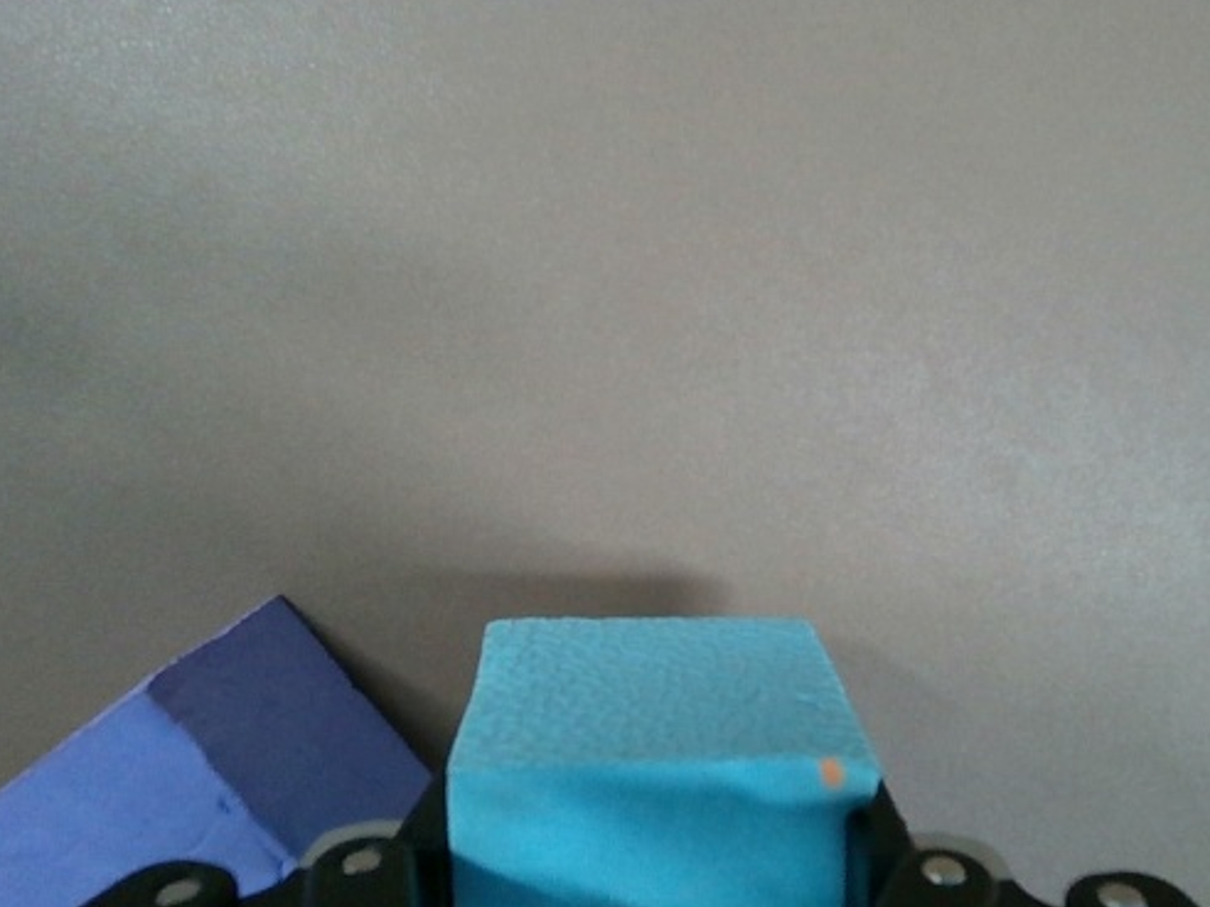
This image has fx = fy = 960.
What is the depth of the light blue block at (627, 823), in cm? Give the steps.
Real span: about 5.2 cm
Endpoints: (448, 823), (844, 823)
Apparent span = 844 - 448 = 396 px
Distance = focal length * real span / apparent span = 960 * 5.2 / 396 = 12.6 cm
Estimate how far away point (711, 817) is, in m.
0.126
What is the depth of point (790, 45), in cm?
20.0
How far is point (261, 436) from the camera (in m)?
0.194
